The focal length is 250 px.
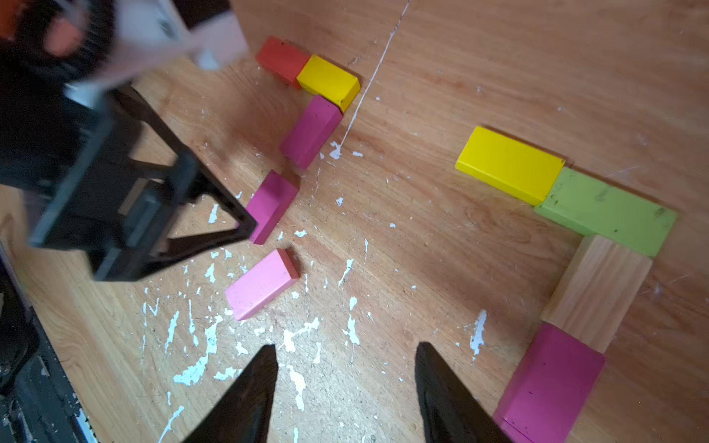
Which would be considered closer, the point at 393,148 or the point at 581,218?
the point at 581,218

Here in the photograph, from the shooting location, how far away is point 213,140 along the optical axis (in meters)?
0.286

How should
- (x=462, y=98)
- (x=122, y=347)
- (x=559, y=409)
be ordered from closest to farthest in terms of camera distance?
1. (x=559, y=409)
2. (x=462, y=98)
3. (x=122, y=347)

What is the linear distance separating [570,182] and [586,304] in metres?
0.072

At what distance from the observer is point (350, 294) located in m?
0.205

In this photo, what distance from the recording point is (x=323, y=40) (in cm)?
26.8

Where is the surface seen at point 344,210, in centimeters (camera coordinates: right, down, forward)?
(-0.3, -0.6, 22.2)

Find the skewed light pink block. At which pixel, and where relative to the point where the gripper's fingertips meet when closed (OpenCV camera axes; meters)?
[263, 284], offset (-0.073, 0.003, 0.119)

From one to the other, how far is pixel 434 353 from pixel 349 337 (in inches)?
4.86

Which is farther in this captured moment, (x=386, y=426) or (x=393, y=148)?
(x=393, y=148)

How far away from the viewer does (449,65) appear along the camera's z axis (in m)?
0.219

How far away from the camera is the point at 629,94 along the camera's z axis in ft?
0.574

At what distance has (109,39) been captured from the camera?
0.108 metres

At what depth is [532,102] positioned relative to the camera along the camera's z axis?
19.3 cm

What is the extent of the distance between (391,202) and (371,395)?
0.139 meters

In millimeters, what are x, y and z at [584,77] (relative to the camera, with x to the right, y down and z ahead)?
(178, -97, 186)

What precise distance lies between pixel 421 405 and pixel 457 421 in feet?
0.110

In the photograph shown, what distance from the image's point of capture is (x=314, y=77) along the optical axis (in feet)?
0.793
